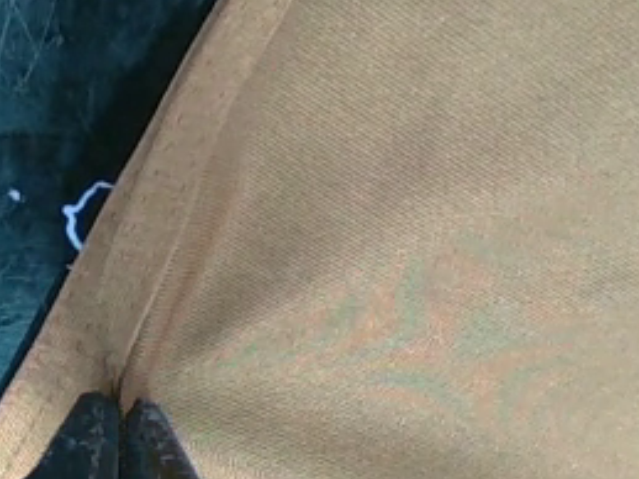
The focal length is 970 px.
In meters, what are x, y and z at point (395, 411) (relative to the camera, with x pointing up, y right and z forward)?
(-0.030, 0.013, 0.170)

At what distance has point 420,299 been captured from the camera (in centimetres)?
15.8

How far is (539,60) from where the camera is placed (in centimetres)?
14.2

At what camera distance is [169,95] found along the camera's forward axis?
13.0 centimetres

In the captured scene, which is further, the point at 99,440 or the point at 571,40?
the point at 571,40

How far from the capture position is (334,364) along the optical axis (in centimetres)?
16.2

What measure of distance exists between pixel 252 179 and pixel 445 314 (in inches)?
1.65

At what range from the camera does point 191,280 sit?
147 millimetres

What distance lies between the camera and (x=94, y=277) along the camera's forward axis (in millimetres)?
142

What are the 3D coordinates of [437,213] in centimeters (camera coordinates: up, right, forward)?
(0.4, 1.7, 15.1)

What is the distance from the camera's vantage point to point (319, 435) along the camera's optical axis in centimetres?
16.9

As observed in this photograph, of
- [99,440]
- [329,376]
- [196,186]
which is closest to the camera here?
[99,440]

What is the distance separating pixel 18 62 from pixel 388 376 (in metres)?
0.08

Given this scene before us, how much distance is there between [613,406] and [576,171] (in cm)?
5.0

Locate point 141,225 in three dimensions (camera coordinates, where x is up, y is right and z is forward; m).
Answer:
(0.002, -0.026, 0.139)

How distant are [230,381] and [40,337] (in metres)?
0.03

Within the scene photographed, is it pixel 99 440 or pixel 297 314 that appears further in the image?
pixel 297 314

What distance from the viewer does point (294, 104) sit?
0.14m

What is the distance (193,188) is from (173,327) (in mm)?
25

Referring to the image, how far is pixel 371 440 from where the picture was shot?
172 millimetres

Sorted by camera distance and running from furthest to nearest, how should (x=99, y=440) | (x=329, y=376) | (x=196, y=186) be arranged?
(x=329, y=376), (x=196, y=186), (x=99, y=440)

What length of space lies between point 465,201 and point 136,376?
0.06 metres

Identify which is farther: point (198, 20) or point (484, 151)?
point (484, 151)
